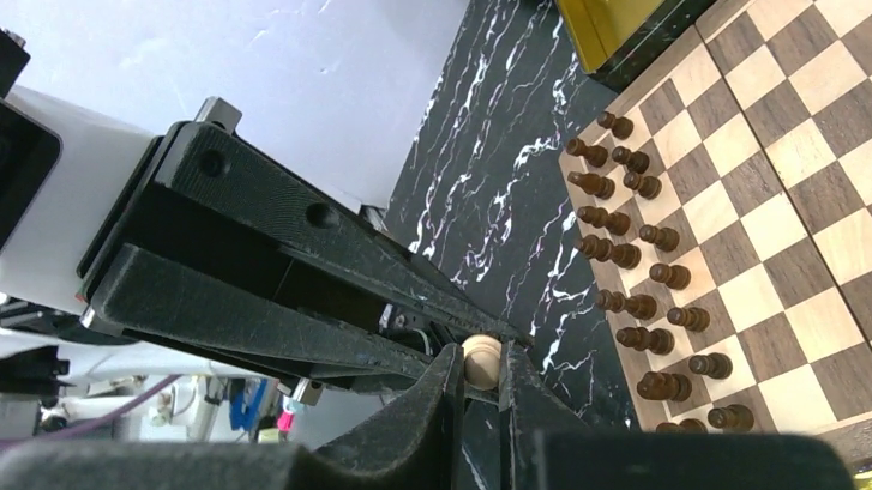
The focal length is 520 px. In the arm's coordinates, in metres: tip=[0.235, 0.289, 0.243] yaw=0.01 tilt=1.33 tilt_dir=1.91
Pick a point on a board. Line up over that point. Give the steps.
Board: pixel (859, 330)
Where the gripper would land: (794, 392)
Error right in the image ≈ 0.035 m
Error up in the image ≈ 0.027 m
Image right, in the arm's axes = (cos(yaw), sin(yaw)) = (cos(0.01), sin(0.01)) = (1.000, 0.010)
Image up, in the arm's axes = (-sin(yaw), cos(yaw)) = (-0.010, 1.000)
Move = error right · image right + error up · image up = 0.035 · (1.000, 0.010) + 0.027 · (-0.010, 1.000) = (0.035, 0.027) m
Target = tip + move = (0.235, 0.289) + (0.035, 0.027) = (0.270, 0.316) m
Distance to move = √(0.035² + 0.027²) = 0.044 m
Lined up before the move (within 0.02 m)? 0.044 ≥ 0.02, so no
